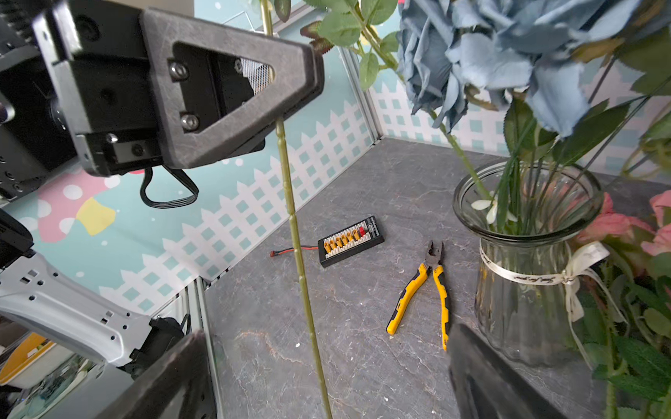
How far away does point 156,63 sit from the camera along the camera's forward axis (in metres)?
0.12

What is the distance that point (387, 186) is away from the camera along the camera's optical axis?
679 millimetres

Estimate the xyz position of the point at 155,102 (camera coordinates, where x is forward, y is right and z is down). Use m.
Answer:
(0.124, -0.091, -0.050)

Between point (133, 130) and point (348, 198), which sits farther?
point (348, 198)

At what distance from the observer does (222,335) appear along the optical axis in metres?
0.55

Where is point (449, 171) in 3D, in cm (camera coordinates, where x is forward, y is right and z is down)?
(62.0, 26.4, -8.3)

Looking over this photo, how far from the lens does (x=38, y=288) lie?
0.32 metres

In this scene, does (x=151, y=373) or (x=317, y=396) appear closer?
(x=151, y=373)

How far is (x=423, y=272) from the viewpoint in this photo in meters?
0.44

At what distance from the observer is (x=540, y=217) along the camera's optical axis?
0.733 ft

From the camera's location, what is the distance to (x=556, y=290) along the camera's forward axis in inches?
9.77

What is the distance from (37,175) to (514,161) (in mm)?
363

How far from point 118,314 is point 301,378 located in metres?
0.30

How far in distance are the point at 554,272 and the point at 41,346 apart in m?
1.20

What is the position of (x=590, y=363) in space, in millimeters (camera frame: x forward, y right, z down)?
(303, 279, 158)

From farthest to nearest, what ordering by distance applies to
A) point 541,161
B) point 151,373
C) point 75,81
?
point 541,161
point 75,81
point 151,373

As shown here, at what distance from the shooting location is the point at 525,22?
137 millimetres

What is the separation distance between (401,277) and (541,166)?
0.975 ft

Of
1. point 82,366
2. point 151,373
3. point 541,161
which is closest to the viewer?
point 151,373

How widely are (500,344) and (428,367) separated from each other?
0.09 meters

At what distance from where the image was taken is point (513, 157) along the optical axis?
0.21 m

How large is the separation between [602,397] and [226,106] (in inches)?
16.93

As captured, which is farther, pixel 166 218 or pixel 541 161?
pixel 166 218
